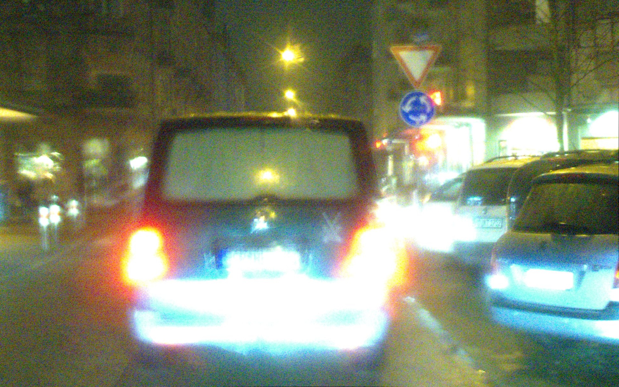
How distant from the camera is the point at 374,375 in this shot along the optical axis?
760cm

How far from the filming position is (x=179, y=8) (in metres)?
66.6

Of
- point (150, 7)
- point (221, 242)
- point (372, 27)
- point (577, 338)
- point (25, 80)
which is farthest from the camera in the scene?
point (150, 7)

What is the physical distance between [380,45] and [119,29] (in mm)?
36212

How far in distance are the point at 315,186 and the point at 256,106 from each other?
2.23ft

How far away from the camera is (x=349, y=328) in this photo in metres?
7.51

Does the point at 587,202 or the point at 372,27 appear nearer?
the point at 587,202

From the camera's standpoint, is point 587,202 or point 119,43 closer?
point 587,202

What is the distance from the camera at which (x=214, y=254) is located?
293 inches

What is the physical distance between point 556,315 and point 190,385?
271 centimetres

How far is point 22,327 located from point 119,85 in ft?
140

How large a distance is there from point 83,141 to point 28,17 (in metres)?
9.68

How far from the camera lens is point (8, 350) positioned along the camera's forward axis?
964 cm

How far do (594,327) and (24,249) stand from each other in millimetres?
14942

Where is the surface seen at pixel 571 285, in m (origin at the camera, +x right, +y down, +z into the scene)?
(1.91, 0.69, 8.00)

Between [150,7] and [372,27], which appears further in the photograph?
[150,7]

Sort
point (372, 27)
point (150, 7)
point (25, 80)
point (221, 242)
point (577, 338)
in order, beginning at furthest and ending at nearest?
point (150, 7)
point (25, 80)
point (372, 27)
point (577, 338)
point (221, 242)

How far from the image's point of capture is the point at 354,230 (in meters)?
7.48

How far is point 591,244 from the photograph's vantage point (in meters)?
7.84

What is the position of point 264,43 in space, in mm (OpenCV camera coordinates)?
(-292, -983, 7478)

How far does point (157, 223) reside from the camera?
752 centimetres

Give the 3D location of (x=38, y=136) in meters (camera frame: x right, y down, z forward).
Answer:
(-12.63, -2.46, 51.94)

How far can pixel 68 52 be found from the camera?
51.9 metres
